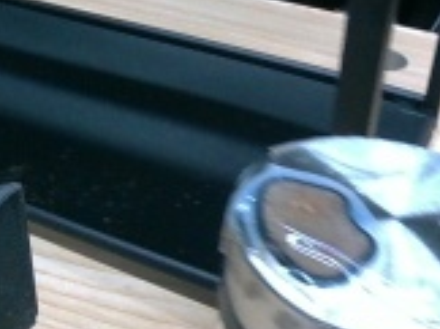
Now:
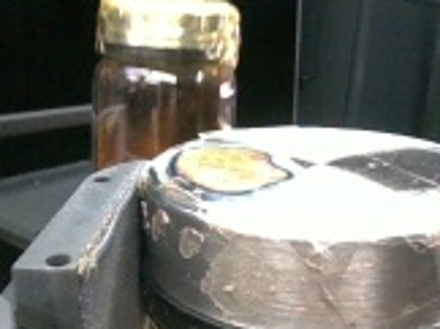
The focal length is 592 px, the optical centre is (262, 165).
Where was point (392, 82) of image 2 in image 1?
out of view
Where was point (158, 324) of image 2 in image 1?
on the gripper
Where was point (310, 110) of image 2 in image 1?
out of view
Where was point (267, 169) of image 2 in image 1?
moved
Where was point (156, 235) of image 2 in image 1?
on the gripper
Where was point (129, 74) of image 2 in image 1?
out of view
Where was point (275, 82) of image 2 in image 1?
out of view
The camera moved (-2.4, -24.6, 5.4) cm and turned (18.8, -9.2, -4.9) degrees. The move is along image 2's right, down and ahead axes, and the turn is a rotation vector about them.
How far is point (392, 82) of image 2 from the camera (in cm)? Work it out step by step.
Match in image 1: out of view, so can't triangulate
Depth by eye ≈ 180.5 cm
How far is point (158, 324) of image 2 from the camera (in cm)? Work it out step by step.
Match in image 1: it moves with the camera, so can't triangulate
Depth by eye ≈ 8.3 cm
